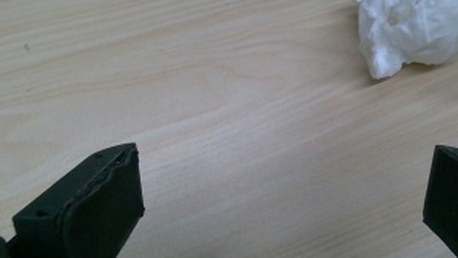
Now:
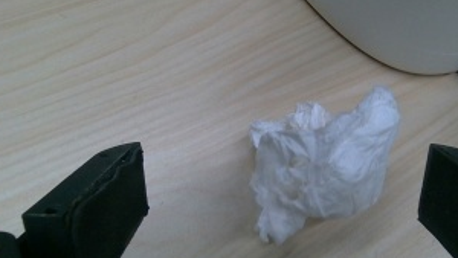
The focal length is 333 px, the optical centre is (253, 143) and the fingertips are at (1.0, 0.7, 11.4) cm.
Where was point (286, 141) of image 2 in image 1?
out of view
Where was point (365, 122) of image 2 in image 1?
out of view
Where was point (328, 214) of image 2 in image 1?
[433, 39]
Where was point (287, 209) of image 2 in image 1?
[389, 45]
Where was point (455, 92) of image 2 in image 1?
out of view
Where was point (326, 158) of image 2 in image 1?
out of view
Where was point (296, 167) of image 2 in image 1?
out of view
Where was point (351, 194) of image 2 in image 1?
out of view
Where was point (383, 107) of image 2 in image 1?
out of view
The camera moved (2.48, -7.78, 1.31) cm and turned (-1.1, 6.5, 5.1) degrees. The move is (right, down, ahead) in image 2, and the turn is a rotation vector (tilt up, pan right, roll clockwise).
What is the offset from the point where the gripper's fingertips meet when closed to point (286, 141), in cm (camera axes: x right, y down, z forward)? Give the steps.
Same point in image 1: out of view, so can't triangulate
Depth by eye ≈ 12.1 cm
Right of the camera = (x - centre x) × depth / focal length = (286 - 253) × 12.1 / 333 = 1.2 cm
Down from the camera = (y - centre y) × depth / focal length = (141 - 143) × 12.1 / 333 = -0.1 cm
From the fingertips = (right, down, depth) - fingertips = (1.2, -0.1, 12.1) - (1.0, 0.7, 11.4) = (0.2, -0.8, 0.7) cm
Between the fingers? maybe
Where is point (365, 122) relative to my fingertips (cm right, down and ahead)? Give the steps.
Same point in image 1: out of view, so can't triangulate
Depth by eye ≈ 12.2 cm
Right of the camera = (x - centre x) × depth / focal length = (365 - 253) × 12.2 / 333 = 4.1 cm
Down from the camera = (y - centre y) × depth / focal length = (122 - 143) × 12.2 / 333 = -0.8 cm
From the fingertips = (right, down, depth) - fingertips = (4.1, -0.8, 12.2) - (1.0, 0.7, 11.4) = (3.1, -1.5, 0.8) cm
Between the fingers? maybe
